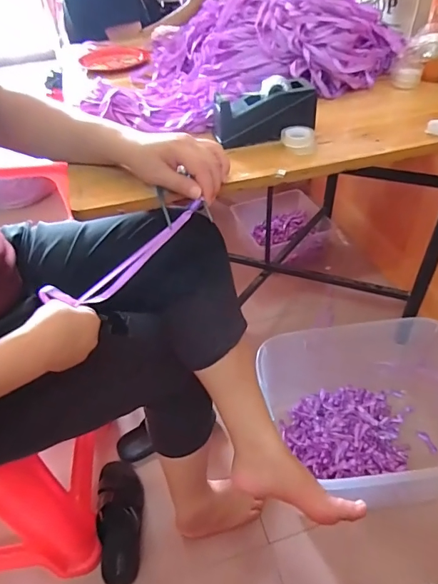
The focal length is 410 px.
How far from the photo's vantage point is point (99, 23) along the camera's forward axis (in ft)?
3.664

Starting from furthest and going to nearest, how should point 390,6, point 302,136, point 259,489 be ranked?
point 390,6, point 259,489, point 302,136

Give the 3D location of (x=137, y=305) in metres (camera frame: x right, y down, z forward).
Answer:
(-0.130, 0.021, 0.655)

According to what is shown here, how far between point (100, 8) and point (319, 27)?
27.94 inches

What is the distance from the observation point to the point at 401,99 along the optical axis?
720 mm

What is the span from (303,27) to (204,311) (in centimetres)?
50.8

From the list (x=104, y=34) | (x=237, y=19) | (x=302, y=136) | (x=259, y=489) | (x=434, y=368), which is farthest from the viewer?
(x=104, y=34)

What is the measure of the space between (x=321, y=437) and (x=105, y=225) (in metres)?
0.710

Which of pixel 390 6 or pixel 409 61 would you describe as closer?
pixel 409 61

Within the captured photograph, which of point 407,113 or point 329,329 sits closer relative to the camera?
point 407,113

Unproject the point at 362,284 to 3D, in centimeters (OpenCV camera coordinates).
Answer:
(40.3, -2.1, 116.0)

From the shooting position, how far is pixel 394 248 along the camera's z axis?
1.352 m

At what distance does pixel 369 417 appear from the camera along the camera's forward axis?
3.354 feet

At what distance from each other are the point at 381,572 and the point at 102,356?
32.20 inches

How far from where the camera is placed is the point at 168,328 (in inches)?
25.91

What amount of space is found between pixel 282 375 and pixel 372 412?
0.928 ft

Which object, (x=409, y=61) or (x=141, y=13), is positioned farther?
(x=141, y=13)

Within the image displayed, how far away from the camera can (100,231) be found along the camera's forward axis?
644 mm

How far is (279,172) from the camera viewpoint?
0.557 m

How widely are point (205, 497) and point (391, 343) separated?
0.679 meters

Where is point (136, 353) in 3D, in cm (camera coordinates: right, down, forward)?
(-12.8, 9.5, 64.2)

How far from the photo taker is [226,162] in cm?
53.9

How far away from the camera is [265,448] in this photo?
0.662m
